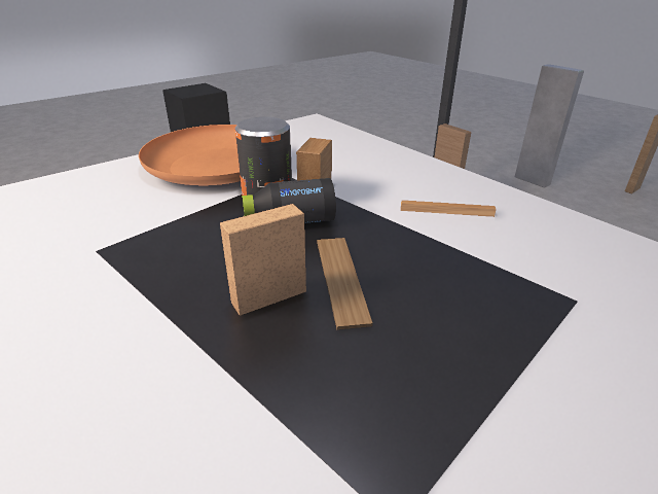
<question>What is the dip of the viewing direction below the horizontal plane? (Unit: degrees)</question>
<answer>33</answer>
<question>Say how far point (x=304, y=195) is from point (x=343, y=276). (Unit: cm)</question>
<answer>13</answer>
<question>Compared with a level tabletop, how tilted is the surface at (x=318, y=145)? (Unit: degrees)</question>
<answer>1</answer>
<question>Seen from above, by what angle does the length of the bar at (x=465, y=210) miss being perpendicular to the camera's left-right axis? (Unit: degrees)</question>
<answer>83</answer>
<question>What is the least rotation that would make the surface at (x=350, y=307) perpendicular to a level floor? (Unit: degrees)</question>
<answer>90</answer>
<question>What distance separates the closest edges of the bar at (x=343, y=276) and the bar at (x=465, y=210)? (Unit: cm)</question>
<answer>12</answer>
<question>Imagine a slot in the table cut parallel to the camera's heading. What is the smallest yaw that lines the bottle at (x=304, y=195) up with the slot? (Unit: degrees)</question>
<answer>78</answer>
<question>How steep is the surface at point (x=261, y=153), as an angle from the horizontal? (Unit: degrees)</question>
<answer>90</answer>
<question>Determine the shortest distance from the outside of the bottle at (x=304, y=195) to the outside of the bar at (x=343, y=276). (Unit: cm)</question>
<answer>4</answer>
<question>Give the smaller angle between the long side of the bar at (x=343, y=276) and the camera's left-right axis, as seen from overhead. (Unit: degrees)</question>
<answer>82</answer>
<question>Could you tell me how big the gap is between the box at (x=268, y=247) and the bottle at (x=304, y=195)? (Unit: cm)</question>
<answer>10</answer>
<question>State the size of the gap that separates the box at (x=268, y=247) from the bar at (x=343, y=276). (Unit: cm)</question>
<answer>2</answer>
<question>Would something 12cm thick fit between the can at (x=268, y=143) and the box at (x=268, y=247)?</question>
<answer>yes</answer>
